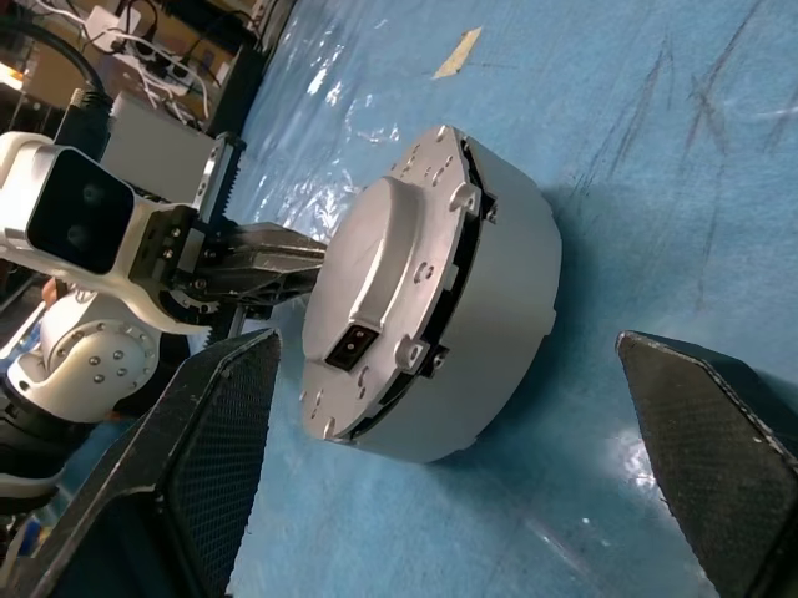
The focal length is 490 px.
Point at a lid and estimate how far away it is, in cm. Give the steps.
Location: (375, 261)
Opposite edges: (348, 443), (511, 165)
Size in the image = √((511 - 348)² + (443 - 165)²) = 322 px
Real size ≈ 8.3 cm
Distance = focal length · real size / size in the image = 490 · 8.3 / 322 = 12.6 cm
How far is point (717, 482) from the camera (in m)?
0.07
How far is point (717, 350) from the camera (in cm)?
9.5
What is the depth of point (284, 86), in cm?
57.1
